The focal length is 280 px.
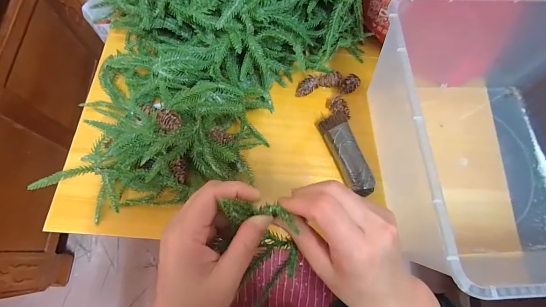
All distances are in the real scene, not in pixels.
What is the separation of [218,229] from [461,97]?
0.411 m

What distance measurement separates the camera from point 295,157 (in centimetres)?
39.5

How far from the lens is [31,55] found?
2.047ft

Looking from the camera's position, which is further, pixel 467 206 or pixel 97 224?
pixel 467 206

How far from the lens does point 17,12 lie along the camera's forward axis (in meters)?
0.595

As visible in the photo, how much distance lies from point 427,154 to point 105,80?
0.397 meters

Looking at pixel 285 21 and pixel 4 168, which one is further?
pixel 4 168

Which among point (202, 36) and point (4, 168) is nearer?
point (202, 36)

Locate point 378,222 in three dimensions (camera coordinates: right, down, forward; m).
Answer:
(0.069, 0.046, 0.186)

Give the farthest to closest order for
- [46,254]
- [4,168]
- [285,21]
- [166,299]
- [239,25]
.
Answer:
[46,254], [4,168], [285,21], [239,25], [166,299]

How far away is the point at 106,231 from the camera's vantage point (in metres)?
0.352

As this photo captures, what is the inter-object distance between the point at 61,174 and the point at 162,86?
0.152 meters

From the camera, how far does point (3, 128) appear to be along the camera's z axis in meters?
0.561

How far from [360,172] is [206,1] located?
0.270m

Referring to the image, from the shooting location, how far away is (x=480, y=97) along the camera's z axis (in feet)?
1.399

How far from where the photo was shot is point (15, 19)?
59.2 cm

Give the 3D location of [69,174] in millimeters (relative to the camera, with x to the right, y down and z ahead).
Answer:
(-234, 24, 324)

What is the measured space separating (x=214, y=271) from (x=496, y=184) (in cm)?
40.1

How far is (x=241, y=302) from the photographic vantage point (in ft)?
1.209

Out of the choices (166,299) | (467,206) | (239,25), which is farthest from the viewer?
(467,206)

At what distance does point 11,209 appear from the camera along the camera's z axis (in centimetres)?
59.2

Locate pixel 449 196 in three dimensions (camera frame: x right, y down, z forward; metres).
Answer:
(0.251, 0.062, 0.405)

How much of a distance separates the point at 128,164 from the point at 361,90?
33.3 cm
